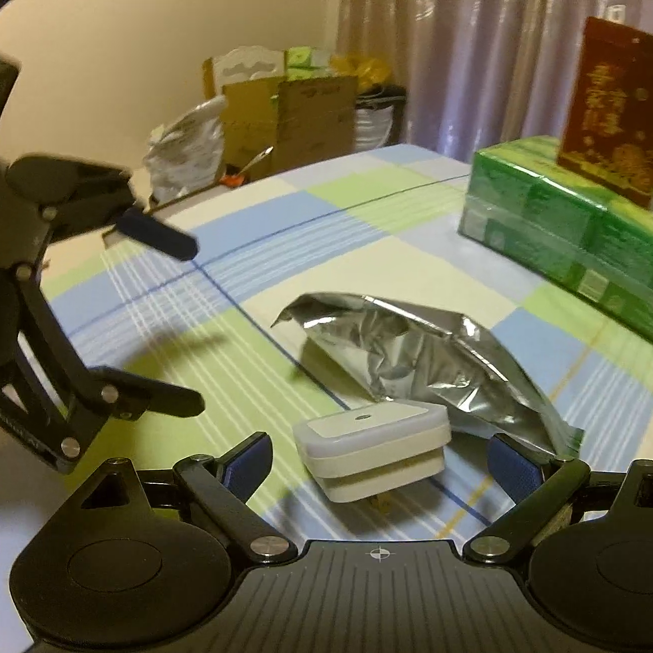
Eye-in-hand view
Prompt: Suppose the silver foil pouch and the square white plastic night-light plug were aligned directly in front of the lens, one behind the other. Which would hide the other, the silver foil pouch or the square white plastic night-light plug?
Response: the square white plastic night-light plug

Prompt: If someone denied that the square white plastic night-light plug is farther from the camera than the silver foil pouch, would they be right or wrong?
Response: right

